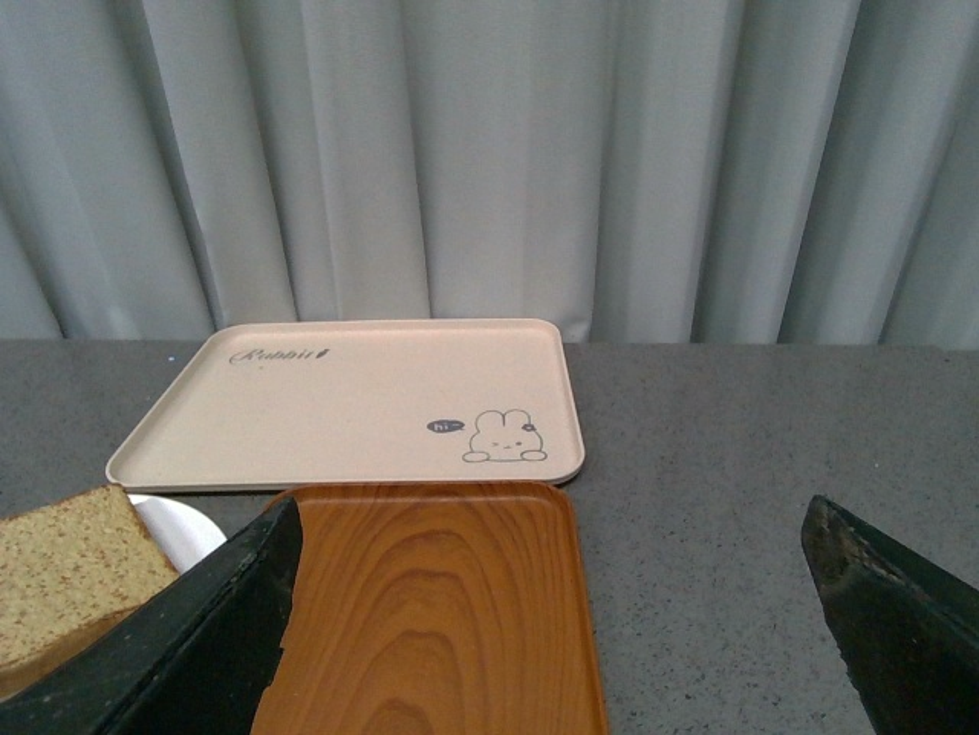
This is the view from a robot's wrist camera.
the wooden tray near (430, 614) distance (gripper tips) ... 294 mm
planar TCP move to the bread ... left: 235 mm, down: 186 mm
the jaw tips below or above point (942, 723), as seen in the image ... above
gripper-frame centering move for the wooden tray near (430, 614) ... left: 45 mm, down: 238 mm
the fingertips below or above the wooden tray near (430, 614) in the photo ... above
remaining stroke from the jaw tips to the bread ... 150 mm
